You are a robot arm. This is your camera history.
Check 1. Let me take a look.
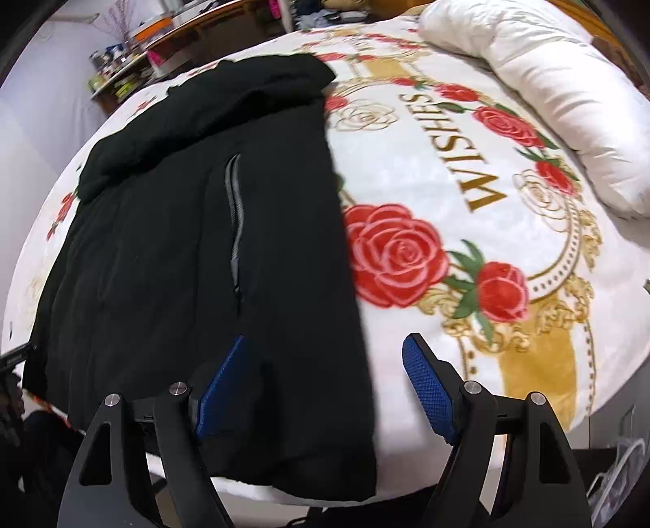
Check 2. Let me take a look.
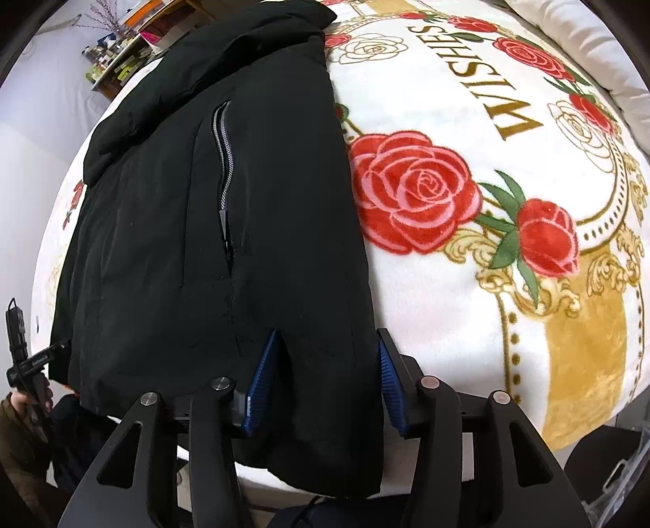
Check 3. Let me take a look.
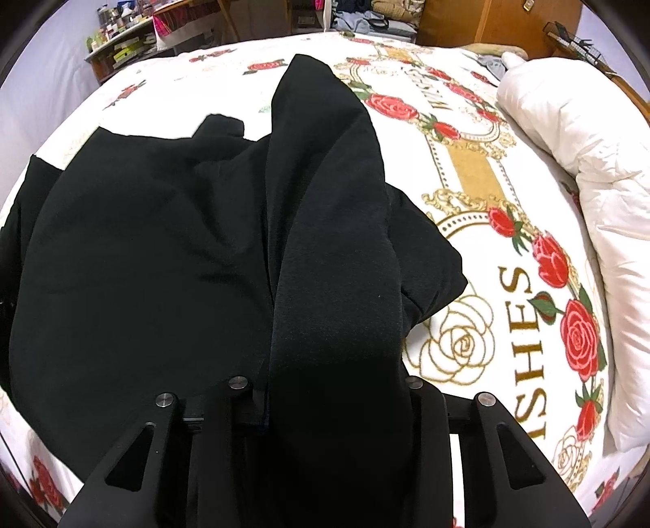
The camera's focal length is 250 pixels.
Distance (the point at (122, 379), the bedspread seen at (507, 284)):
378mm
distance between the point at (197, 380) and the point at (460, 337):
216mm
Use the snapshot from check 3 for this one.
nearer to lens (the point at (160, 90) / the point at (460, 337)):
the point at (460, 337)
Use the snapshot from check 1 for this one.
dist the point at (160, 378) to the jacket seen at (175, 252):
105mm
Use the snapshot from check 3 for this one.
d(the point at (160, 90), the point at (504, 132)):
847mm
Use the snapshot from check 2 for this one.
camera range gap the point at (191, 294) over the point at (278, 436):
33mm
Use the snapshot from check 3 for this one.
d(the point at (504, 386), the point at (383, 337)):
198mm
